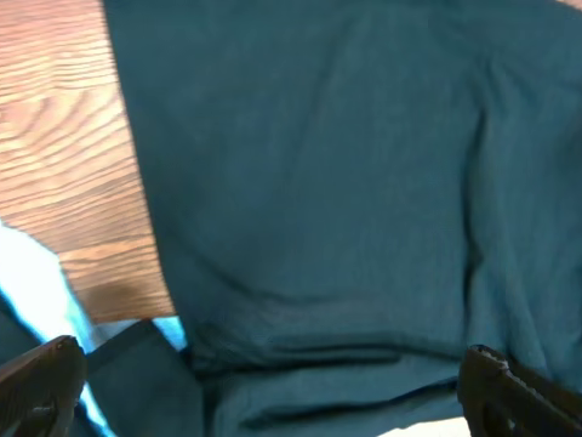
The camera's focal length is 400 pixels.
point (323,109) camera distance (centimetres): 34.2
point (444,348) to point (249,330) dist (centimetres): 19.0
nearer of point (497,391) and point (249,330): point (497,391)
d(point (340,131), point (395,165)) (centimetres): 6.0
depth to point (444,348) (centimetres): 38.4
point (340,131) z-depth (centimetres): 34.7
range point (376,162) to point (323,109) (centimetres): 6.6
